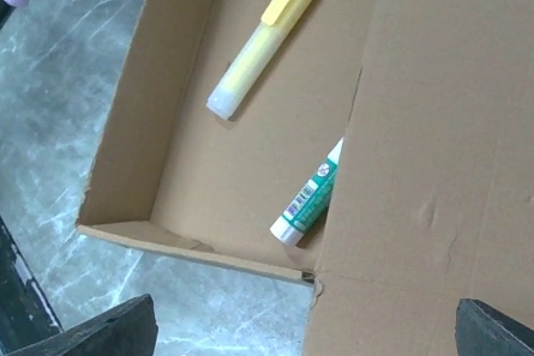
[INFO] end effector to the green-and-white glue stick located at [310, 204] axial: 14.8cm
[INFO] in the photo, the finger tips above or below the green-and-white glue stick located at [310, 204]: below
